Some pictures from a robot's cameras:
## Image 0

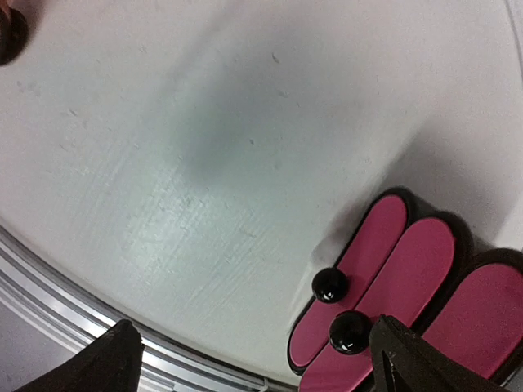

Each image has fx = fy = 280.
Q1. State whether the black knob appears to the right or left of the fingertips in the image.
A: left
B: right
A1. B

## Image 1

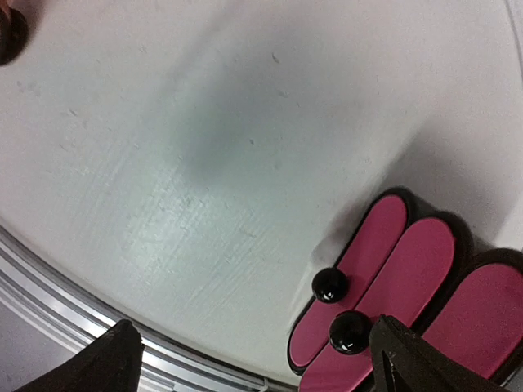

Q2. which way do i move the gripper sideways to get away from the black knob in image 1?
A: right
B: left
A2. B

